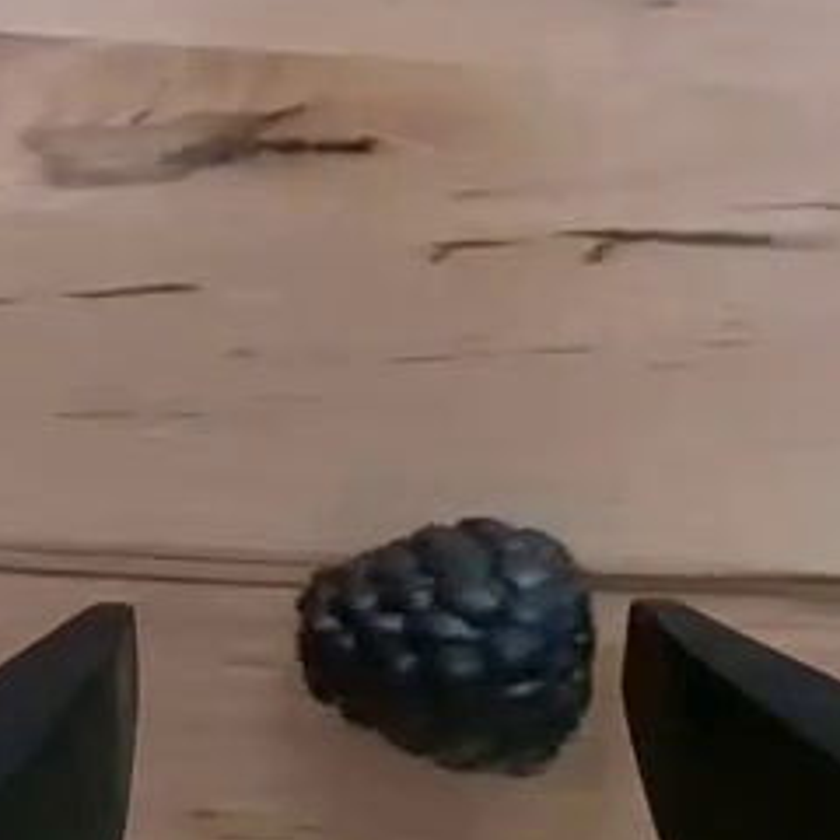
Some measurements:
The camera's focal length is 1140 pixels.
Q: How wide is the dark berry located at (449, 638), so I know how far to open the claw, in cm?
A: 2.8 centimetres
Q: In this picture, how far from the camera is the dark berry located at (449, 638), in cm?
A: 10.5 centimetres
